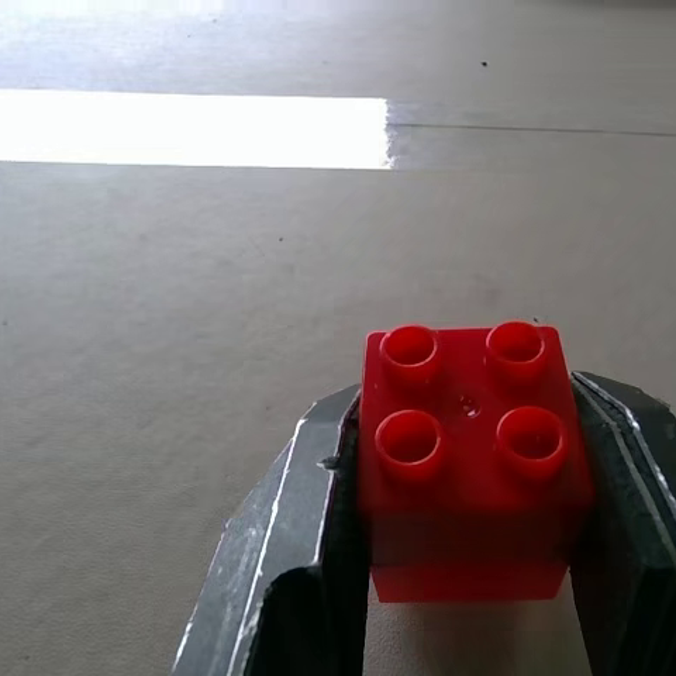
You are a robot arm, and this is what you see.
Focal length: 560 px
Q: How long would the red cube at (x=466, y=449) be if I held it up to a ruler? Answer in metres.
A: 0.042 metres.
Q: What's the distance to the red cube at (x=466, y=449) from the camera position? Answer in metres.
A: 0.073 metres.
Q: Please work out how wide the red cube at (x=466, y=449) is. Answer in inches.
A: 1.1 inches.
